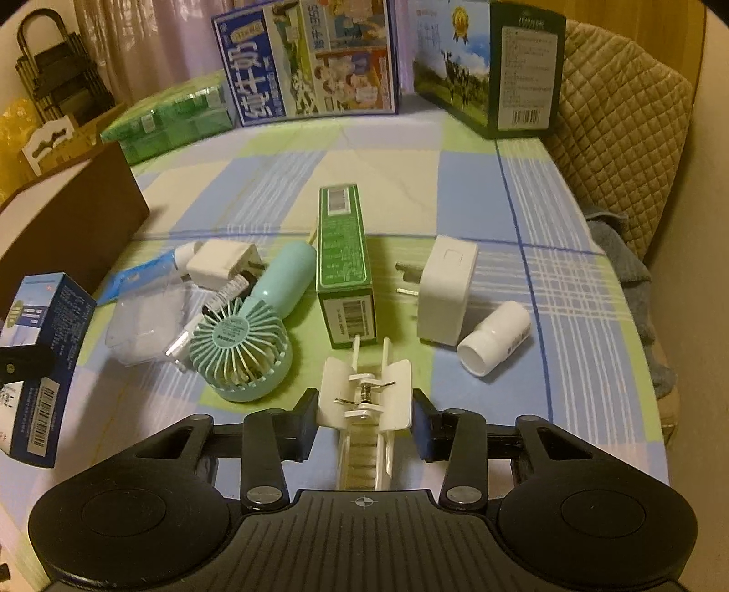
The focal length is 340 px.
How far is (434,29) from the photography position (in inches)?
15.06

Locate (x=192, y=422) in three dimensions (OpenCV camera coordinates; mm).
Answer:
(-48, 30, 81)

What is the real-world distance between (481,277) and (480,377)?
8.7 cm

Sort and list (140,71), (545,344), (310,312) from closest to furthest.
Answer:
(545,344) < (310,312) < (140,71)

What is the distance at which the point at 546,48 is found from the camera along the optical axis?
0.29m

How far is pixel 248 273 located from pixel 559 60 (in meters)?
0.47

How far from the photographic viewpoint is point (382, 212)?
31.4cm

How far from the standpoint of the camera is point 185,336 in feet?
0.71

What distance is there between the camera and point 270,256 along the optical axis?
0.29 m

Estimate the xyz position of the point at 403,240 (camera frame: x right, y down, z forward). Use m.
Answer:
(0.032, -0.063, 0.285)

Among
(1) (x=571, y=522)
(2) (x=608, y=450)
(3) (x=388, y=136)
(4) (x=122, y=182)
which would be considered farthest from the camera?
(3) (x=388, y=136)

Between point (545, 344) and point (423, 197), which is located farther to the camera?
point (423, 197)

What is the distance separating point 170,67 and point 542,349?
1906 millimetres

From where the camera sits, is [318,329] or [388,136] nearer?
[318,329]

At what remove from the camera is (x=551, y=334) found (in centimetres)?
21.3

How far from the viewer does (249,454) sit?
71mm

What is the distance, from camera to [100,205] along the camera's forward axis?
0.924 ft

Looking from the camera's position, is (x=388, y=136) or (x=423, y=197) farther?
(x=388, y=136)

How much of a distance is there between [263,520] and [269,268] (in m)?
0.21

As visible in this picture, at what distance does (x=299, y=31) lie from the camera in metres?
0.37

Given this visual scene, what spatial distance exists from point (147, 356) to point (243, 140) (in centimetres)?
40.0

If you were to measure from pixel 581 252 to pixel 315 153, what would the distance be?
13.38 inches

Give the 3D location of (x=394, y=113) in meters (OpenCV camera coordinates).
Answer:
(0.045, -0.319, 0.472)
